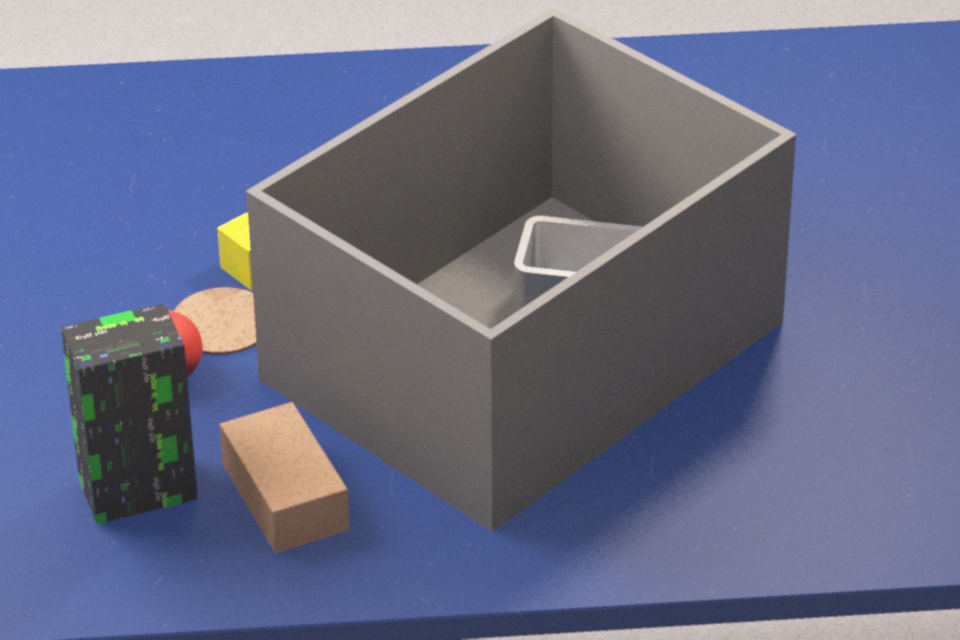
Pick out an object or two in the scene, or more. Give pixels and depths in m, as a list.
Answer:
- box [130, 412]: 2.699 m

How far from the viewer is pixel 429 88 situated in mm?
2896

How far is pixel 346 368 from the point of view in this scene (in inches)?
110.09

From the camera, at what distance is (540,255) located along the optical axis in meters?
2.999

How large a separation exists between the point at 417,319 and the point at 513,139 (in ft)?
1.320

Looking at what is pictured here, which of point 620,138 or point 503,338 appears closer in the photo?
point 503,338

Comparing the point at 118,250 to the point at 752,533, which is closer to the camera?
the point at 752,533

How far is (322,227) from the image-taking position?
286.7 centimetres

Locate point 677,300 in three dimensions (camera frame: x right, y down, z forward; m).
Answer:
(0.177, -0.017, 2.812)

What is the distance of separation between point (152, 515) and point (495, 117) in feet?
1.719

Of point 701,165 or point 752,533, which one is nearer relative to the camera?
point 752,533

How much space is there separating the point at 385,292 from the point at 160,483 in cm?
27.0

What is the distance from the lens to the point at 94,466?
272.2cm

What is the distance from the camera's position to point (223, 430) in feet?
9.141

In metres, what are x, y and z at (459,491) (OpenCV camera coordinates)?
(-0.018, 0.151, 2.760)

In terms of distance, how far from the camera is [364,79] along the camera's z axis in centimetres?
329.1

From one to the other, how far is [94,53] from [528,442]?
2.331 m

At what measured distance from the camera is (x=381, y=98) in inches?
128.51
